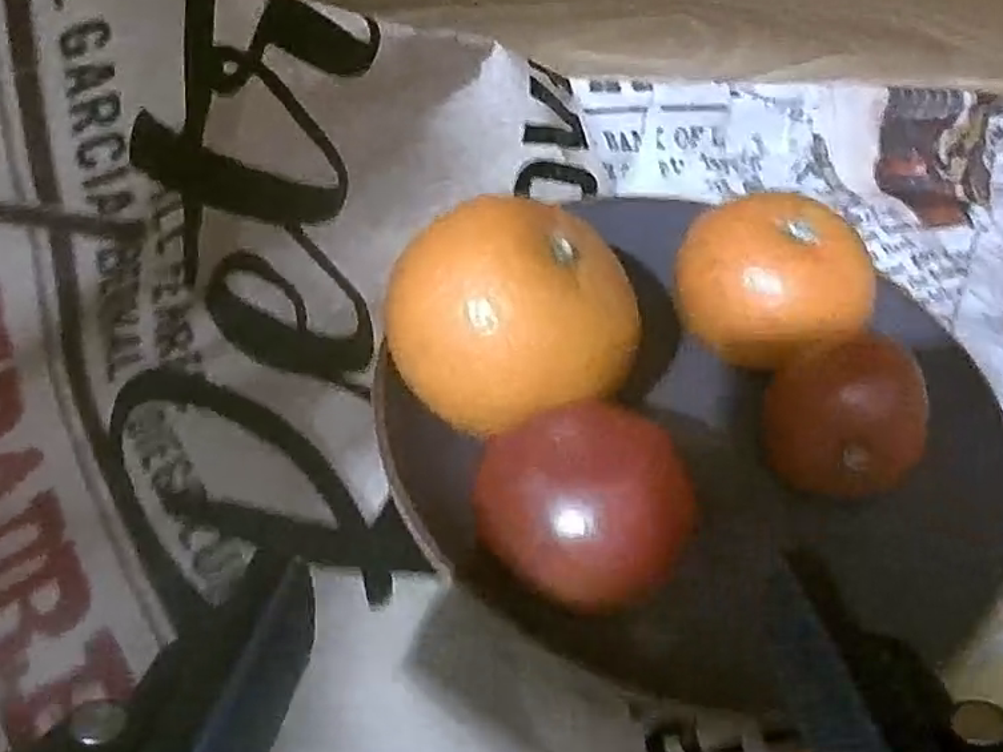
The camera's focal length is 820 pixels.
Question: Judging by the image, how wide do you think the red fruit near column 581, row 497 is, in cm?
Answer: 4.5

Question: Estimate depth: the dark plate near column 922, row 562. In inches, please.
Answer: 8.1

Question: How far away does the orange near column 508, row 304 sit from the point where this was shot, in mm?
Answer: 189

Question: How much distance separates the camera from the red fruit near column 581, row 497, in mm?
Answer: 166

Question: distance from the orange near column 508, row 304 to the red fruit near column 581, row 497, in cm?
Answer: 4.9

